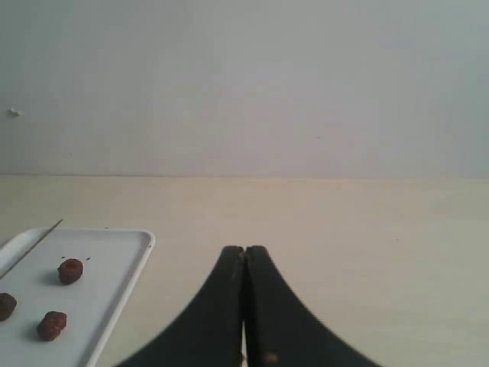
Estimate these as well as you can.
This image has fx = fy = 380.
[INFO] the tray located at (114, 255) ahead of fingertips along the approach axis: 12.3 inches
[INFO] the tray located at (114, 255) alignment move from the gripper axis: 6.3 inches to the left, 7.8 inches down
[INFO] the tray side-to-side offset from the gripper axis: 6.3 inches to the left
